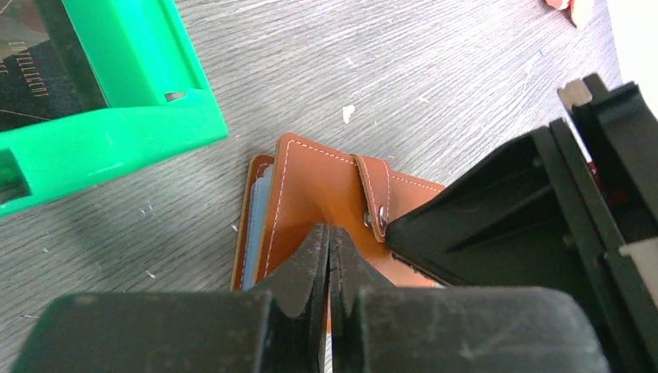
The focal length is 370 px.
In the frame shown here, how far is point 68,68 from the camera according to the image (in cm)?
10.4

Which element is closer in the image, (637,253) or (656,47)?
(637,253)

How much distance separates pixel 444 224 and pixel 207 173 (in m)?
0.096

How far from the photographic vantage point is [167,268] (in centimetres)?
13.4

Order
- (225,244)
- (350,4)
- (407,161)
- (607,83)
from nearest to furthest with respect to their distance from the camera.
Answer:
(225,244)
(350,4)
(407,161)
(607,83)

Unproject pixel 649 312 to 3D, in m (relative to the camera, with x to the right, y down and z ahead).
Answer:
(0.067, 0.026, 0.076)

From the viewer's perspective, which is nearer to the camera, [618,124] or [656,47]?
[618,124]

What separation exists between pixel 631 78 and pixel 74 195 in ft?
2.281

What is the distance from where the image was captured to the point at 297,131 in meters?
0.172

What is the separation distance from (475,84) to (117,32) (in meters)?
0.243

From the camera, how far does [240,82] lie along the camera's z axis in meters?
0.156

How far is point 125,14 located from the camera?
0.090 meters

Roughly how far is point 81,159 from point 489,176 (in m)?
0.127

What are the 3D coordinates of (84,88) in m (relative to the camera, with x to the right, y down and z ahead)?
(-0.070, -0.028, 0.107)

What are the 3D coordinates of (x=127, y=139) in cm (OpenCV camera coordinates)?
(-3.3, -0.8, 6.1)

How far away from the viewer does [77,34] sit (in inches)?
4.15

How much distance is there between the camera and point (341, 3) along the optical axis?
0.193 m

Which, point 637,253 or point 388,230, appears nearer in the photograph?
point 637,253

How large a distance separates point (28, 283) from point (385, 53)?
0.190m

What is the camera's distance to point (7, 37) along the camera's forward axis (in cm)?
9.5

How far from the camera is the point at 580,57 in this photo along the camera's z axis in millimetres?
418

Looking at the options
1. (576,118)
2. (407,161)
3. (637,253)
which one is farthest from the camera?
(407,161)

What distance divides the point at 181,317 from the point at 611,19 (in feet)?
2.184
